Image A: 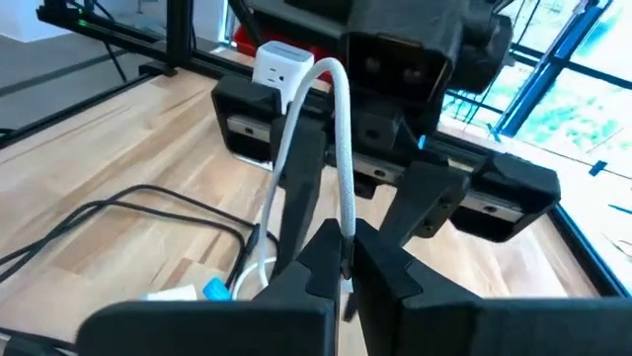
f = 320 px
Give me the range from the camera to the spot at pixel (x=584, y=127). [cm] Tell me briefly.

299.1cm from the camera.

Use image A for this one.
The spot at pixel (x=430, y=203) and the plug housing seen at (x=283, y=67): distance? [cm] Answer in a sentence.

The distance is about 26.9cm.

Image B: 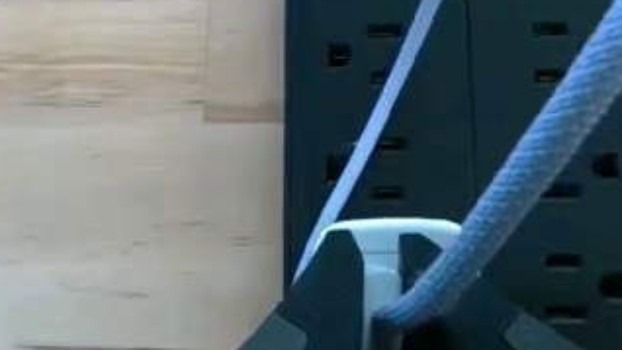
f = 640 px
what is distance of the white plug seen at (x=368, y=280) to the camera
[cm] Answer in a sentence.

I'd estimate 8.8cm.

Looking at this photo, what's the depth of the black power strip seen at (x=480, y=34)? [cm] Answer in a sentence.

Its depth is about 15.9cm.

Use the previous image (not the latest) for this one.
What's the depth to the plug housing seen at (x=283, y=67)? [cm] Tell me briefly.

Looks like 36.2cm.

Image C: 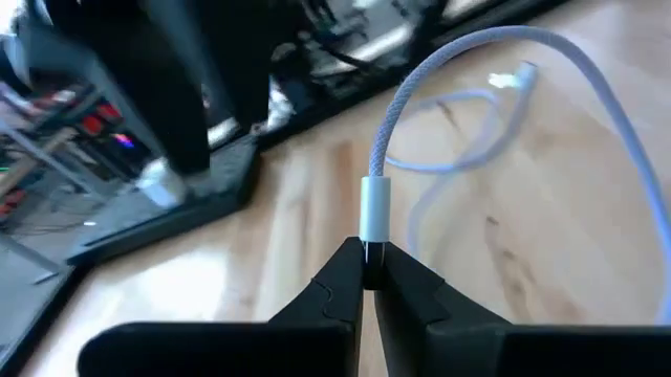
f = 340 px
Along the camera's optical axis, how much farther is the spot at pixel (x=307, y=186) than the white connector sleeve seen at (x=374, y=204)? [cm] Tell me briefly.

24.5cm, approximately.

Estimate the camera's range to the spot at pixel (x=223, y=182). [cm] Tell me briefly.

Somewhere near 37.2cm.

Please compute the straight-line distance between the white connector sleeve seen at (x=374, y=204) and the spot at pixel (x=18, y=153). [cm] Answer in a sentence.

It comes to 373.5cm.

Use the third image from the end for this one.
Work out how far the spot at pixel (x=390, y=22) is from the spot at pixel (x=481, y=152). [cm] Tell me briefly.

Around 59.9cm.

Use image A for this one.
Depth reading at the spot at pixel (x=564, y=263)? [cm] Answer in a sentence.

It's roughly 44.7cm from the lens.

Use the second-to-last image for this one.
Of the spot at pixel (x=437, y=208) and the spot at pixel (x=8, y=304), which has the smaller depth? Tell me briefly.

Looks like the spot at pixel (x=437, y=208).

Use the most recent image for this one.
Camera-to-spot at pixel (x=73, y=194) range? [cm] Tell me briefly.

Depth: 308.6cm.

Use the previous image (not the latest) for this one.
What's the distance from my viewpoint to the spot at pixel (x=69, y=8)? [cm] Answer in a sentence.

It's 20.2cm away.

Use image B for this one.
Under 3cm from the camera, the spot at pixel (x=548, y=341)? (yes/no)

no

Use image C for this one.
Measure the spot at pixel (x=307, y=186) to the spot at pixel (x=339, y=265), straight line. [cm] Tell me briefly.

roughly 25.9cm

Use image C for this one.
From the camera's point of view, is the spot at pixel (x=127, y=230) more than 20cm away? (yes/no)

yes

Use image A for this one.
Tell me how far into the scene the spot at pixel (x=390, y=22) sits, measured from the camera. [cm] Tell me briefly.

Close to 13.0cm.

